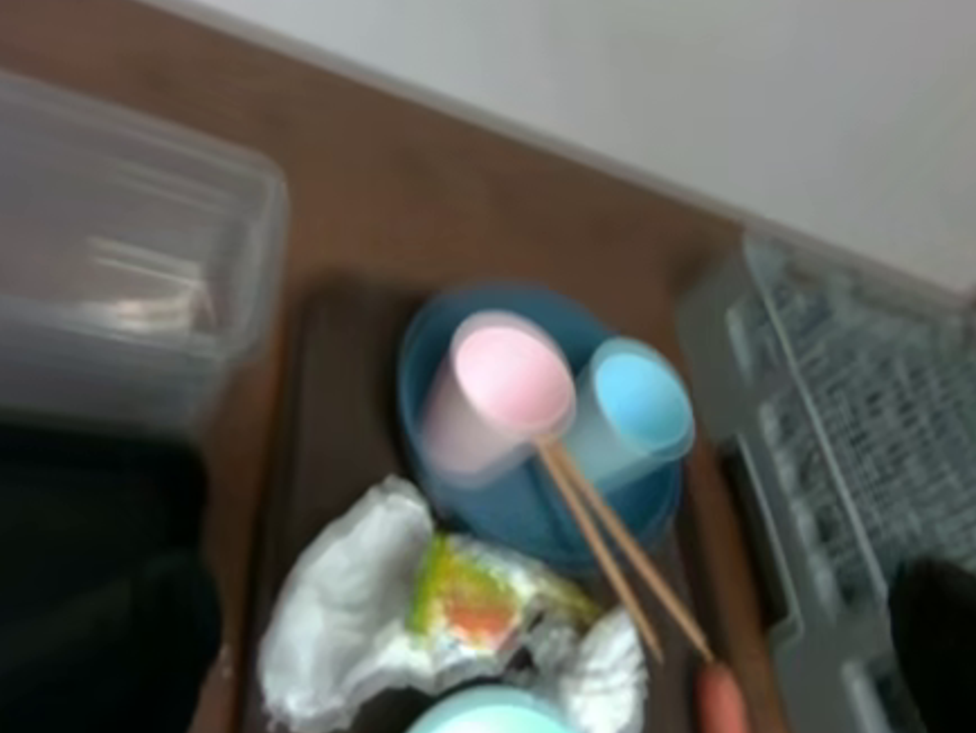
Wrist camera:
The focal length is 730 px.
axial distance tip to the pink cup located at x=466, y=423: 266 millimetres.
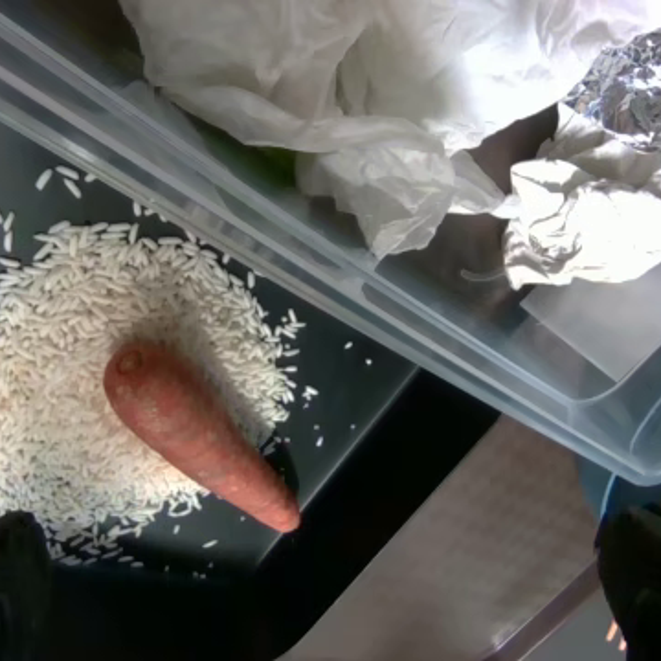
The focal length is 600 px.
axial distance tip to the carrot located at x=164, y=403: 82 millimetres.
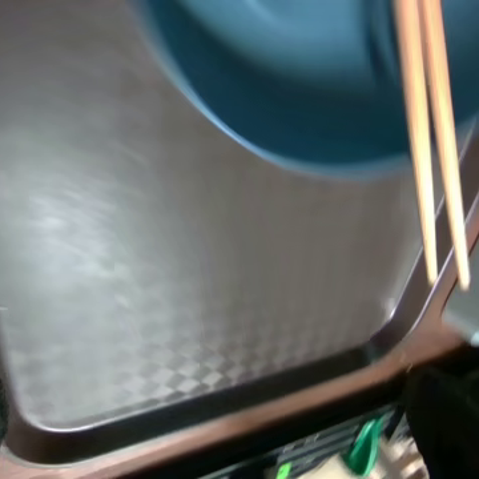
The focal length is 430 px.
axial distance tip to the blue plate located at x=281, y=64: 119 millimetres.
